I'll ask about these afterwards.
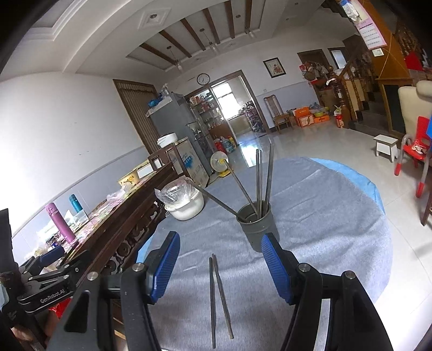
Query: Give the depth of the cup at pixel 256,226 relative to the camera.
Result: 13.1 in.
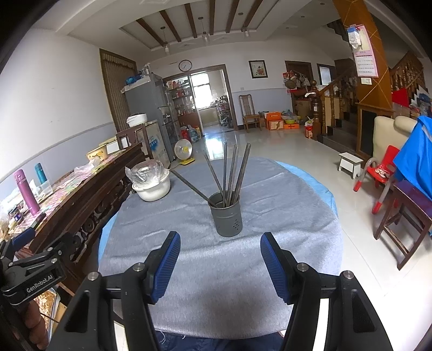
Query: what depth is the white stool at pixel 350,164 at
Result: 57.3 in.
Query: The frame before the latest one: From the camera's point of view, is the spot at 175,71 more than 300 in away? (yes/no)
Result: No.
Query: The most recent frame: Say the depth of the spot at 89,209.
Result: 20.4 in.
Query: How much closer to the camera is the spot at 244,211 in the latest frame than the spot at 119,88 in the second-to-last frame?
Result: 64.3 in.
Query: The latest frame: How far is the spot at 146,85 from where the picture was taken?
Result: 93.2 in.
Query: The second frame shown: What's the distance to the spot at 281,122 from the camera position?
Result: 151.6 in.
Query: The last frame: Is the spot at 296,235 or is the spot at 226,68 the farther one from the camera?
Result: The spot at 226,68.
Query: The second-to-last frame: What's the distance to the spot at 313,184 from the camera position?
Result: 19.6 in.
